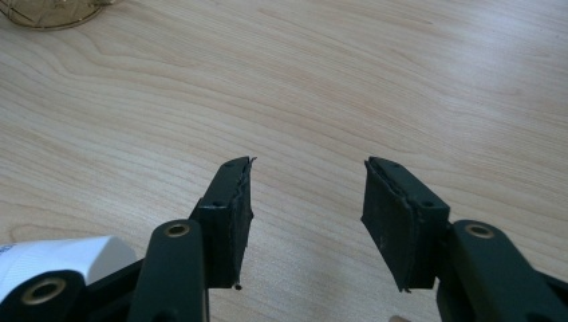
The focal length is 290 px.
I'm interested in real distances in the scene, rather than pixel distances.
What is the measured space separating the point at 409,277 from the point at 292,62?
0.570ft

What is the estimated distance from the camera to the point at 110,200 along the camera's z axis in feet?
0.472

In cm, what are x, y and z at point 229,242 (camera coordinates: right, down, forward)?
(-1.4, 2.1, 7.4)

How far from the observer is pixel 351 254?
138 millimetres

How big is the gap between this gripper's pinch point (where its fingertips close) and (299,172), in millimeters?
49

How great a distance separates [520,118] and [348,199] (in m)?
0.144

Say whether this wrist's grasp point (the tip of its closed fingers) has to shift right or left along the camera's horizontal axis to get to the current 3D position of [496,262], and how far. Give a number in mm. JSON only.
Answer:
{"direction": "right", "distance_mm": 33}

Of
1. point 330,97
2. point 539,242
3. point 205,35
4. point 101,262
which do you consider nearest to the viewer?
point 101,262

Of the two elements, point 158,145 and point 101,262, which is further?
point 158,145

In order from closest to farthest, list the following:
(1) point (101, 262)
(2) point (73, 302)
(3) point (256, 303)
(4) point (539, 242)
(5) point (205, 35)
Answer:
(2) point (73, 302)
(1) point (101, 262)
(3) point (256, 303)
(4) point (539, 242)
(5) point (205, 35)

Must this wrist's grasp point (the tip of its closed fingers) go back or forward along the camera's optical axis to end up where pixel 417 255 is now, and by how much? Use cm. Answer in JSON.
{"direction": "back", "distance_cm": 4.0}

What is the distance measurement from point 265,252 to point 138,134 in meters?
0.100

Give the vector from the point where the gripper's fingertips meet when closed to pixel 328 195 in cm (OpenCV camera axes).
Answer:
(1.5, 1.2, 4.3)

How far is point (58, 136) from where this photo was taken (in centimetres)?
16.3

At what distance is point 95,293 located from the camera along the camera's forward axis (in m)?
0.059

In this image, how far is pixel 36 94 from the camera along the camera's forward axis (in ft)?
0.585

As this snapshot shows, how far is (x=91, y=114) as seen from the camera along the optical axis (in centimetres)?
17.3

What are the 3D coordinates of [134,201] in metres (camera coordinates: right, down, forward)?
(-0.074, 0.021, 0.145)

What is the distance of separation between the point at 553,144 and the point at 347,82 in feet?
0.455

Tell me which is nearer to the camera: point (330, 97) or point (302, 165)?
point (302, 165)

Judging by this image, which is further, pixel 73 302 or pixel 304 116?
pixel 304 116

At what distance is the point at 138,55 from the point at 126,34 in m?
0.028

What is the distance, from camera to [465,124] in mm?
192

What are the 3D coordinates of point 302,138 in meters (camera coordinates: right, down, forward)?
(0.011, -0.013, 0.175)

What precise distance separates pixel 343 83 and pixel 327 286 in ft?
0.442

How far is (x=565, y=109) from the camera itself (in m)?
0.207

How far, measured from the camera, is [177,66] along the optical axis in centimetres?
20.1
